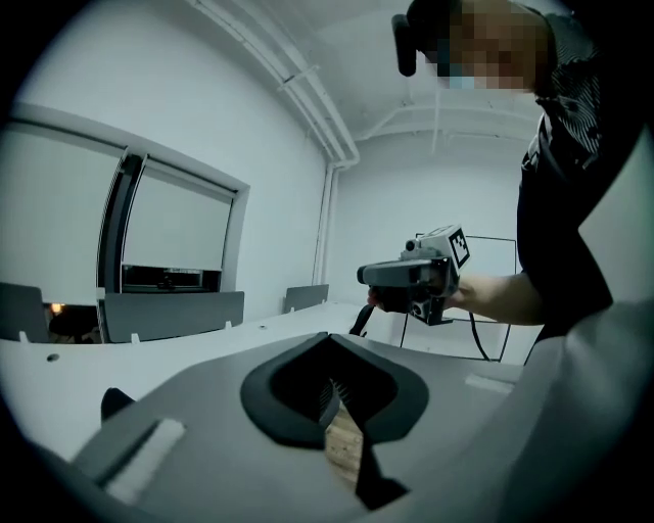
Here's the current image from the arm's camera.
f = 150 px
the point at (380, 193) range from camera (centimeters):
212
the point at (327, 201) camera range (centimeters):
211
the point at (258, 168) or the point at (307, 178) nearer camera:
point at (258, 168)
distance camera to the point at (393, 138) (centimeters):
211
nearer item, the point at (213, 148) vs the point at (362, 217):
point at (213, 148)
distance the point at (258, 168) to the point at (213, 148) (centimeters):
40
